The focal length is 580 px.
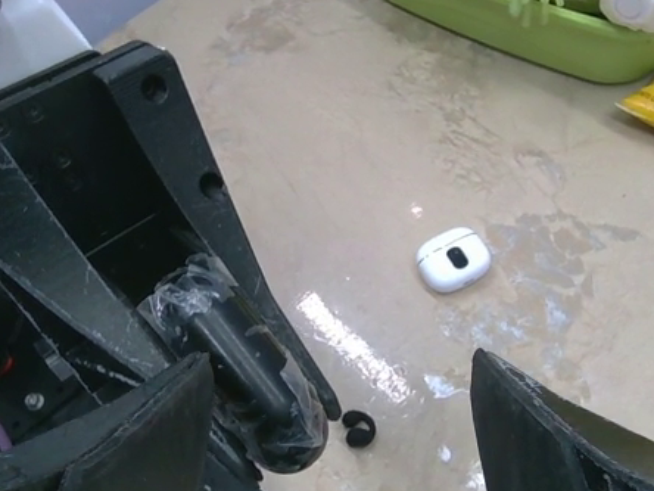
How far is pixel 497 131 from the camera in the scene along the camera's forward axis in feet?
1.693

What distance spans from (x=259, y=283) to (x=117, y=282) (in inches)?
2.04

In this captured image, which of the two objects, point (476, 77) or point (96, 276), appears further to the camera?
point (476, 77)

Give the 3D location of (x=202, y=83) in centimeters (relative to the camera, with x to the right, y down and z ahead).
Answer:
(-12.7, -16.5, 61.4)

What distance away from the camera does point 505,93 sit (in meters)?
0.537

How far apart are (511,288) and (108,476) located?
394 millimetres

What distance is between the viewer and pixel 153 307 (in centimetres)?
16.0

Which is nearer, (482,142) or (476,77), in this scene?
(482,142)

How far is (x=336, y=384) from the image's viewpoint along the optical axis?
1.378 feet

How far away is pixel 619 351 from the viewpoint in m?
0.396

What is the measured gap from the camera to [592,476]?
0.071 meters

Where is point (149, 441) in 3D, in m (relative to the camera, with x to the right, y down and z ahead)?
(-0.030, 0.033, 0.097)

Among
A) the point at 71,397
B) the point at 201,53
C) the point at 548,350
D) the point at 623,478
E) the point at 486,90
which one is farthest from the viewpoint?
the point at 201,53

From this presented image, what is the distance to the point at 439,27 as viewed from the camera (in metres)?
0.597

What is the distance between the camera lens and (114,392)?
19.6 centimetres

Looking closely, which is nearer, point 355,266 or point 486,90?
point 355,266

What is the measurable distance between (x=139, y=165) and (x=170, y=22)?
0.553 metres

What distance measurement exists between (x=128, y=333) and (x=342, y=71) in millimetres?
475

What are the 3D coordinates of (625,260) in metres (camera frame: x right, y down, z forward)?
(0.227, 0.011, 0.432)

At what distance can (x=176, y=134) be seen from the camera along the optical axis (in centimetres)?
17.6

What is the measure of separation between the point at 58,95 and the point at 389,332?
31.2cm

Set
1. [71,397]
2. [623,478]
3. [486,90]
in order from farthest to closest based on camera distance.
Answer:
[486,90] → [71,397] → [623,478]

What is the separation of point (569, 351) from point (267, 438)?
316mm
